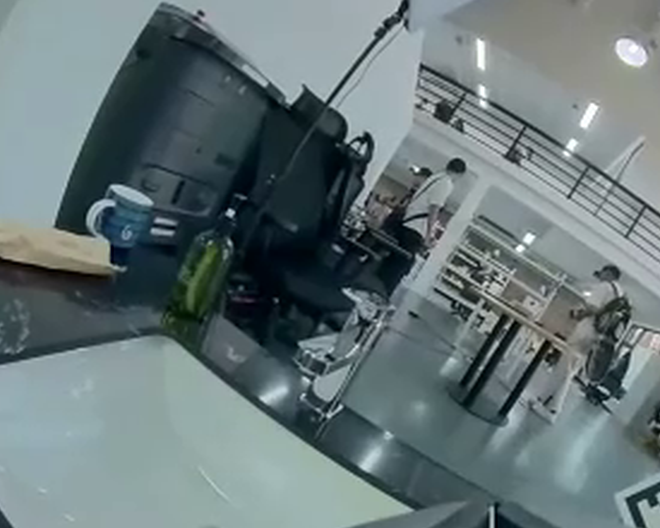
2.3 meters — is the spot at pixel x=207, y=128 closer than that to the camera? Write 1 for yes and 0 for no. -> 1
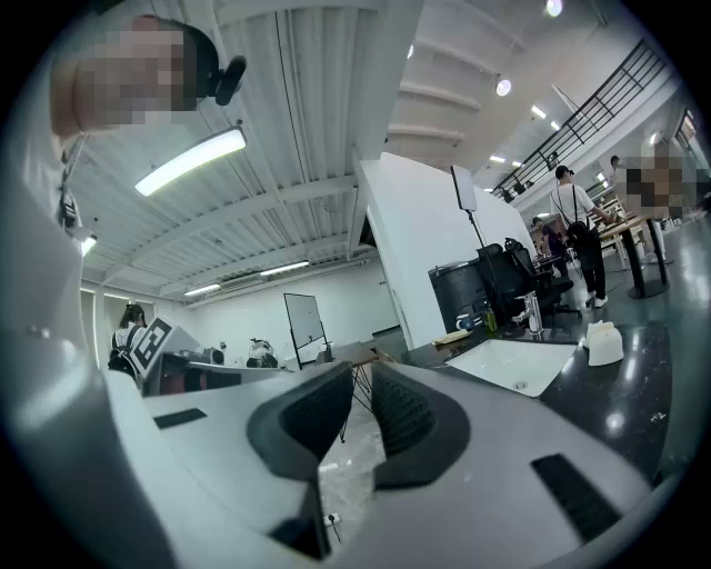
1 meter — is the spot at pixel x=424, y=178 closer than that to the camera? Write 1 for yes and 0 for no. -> 0
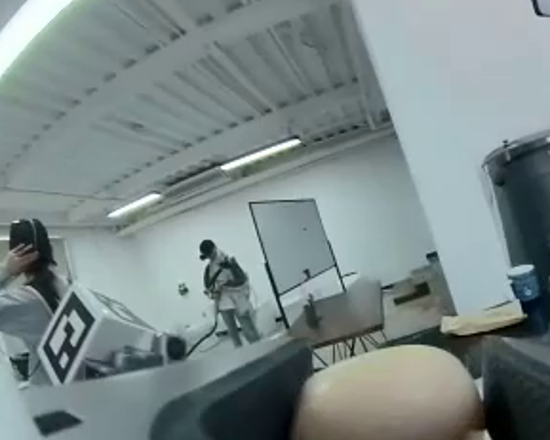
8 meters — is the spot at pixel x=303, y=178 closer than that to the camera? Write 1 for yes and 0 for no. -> 1
